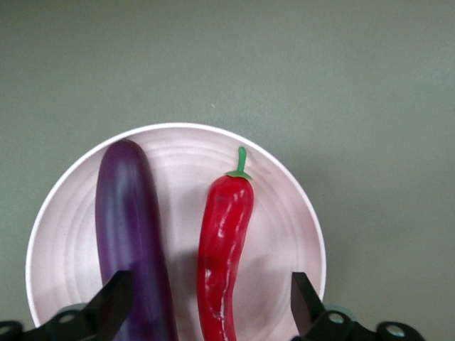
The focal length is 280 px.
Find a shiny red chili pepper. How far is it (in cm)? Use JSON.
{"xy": [229, 204], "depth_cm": 18.0}
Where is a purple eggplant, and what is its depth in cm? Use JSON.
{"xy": [126, 209], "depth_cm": 16.7}
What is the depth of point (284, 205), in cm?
19.2
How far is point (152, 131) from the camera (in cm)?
18.5
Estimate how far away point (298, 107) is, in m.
0.207
